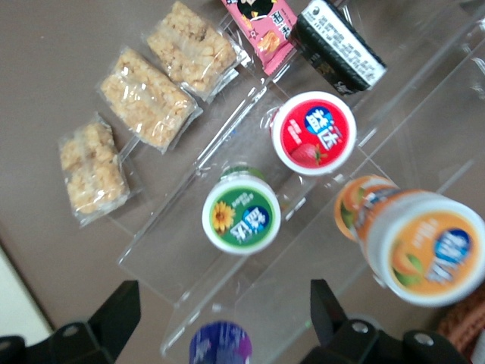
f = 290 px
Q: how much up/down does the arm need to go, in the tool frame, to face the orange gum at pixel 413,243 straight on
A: up 2.6 centimetres
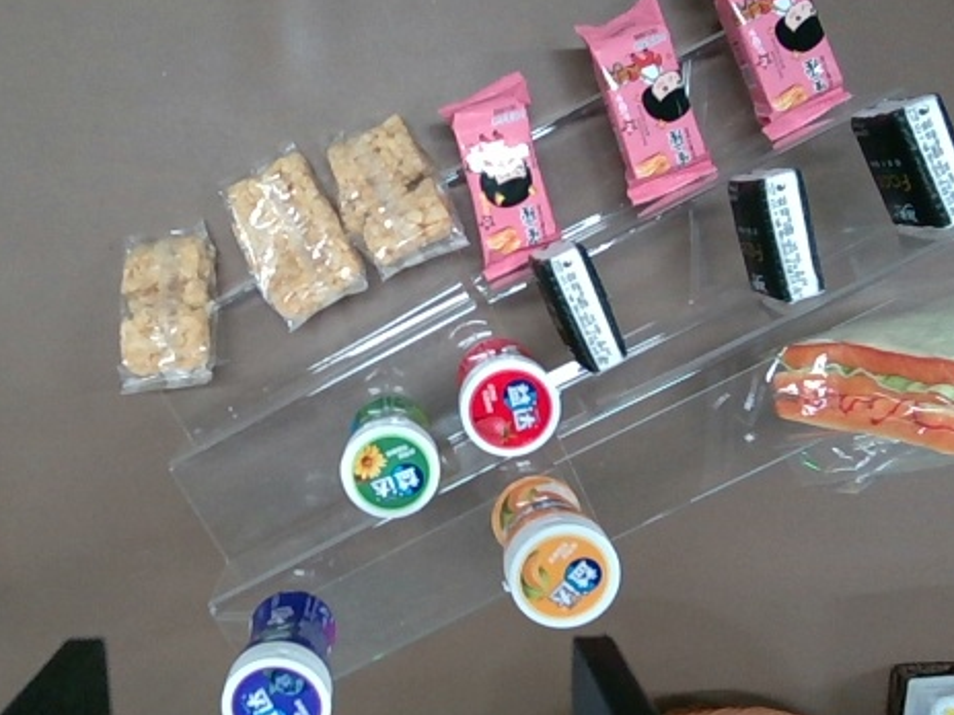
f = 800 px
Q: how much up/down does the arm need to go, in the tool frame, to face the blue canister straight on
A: down 13.6 centimetres
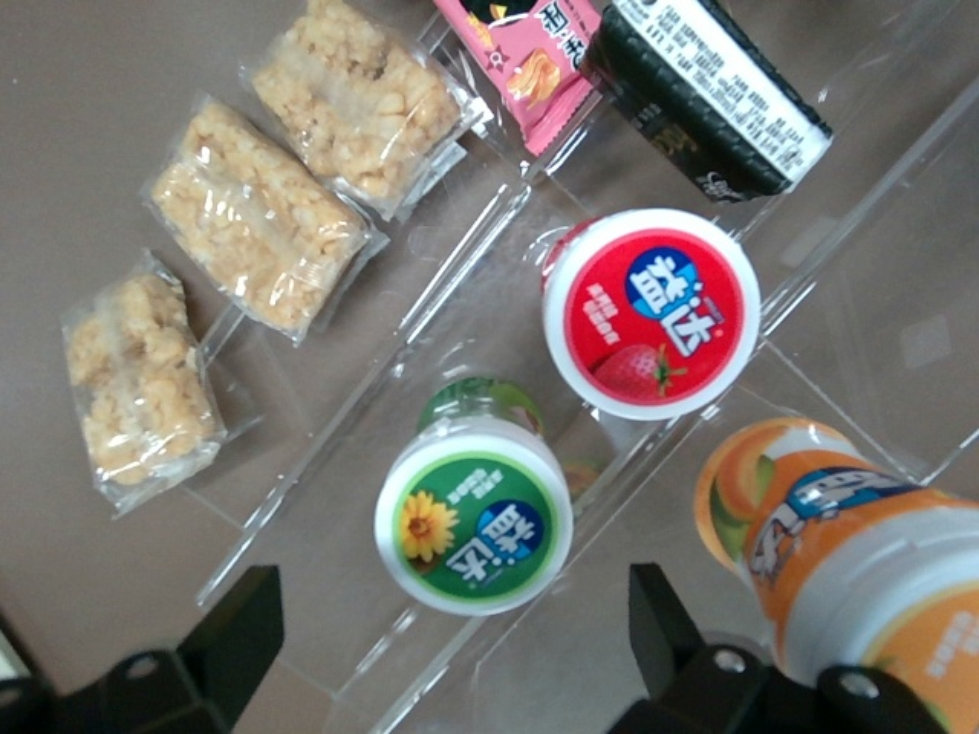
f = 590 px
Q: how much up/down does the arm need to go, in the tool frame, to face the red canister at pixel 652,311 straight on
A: up 6.8 centimetres
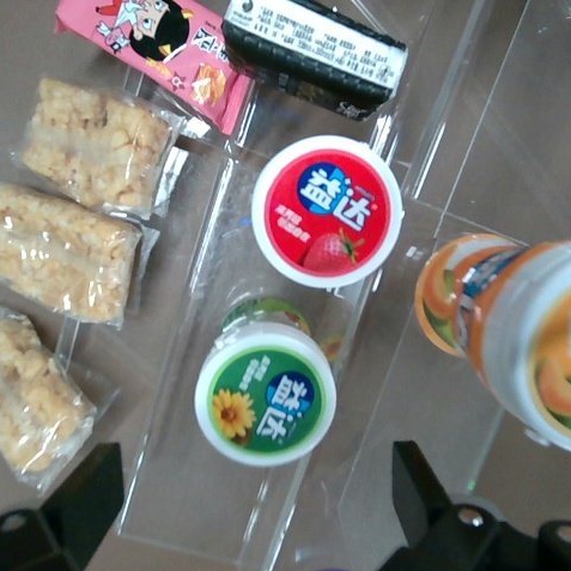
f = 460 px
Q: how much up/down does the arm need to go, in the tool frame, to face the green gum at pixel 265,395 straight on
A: up 0.9 centimetres
